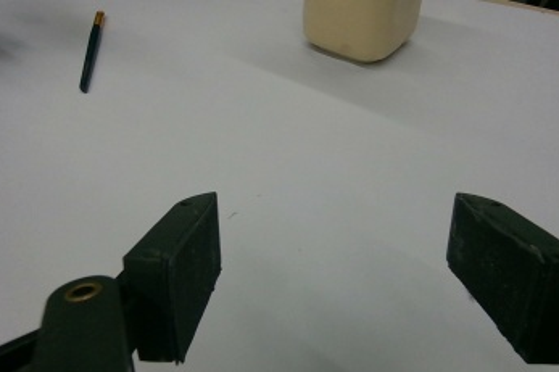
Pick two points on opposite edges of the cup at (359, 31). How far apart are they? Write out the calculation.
Real size: about 9.4 cm
Opposite edges: (303, 31), (413, 31)
Size in the image = 413 - 303 = 110 px
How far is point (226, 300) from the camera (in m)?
0.156
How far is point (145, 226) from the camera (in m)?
0.182
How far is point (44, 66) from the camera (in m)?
0.289
